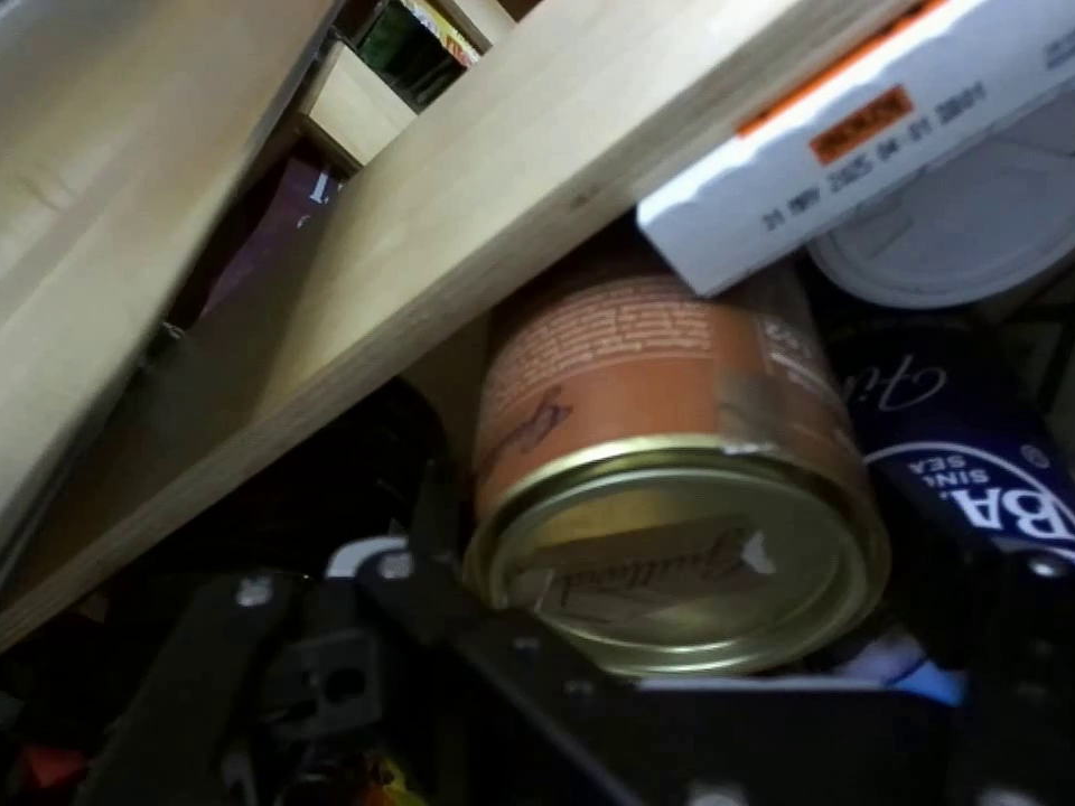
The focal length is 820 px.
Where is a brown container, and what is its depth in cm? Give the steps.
Pixel: (610, 369)
Opposite edges: (474, 442), (865, 472)
Apparent size = √((865 - 474)² + (472 - 442)²) = 392 px
Physical size ≈ 6.8 cm
Depth = focal length · physical size / apparent size = 820 · 6.8 / 392 = 14.2 cm
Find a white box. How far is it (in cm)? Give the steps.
Pixel: (890, 134)
Opposite edges: (856, 59), (919, 170)
Apparent size = √((919 - 856)² + (170 - 59)²) = 128 px
Physical size ≈ 2.0 cm
Depth = focal length · physical size / apparent size = 820 · 2.0 / 128 = 12.8 cm
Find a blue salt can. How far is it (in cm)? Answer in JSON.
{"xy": [980, 437], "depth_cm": 18.3}
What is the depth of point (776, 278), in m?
0.162
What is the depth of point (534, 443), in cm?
14.1
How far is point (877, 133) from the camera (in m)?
0.126
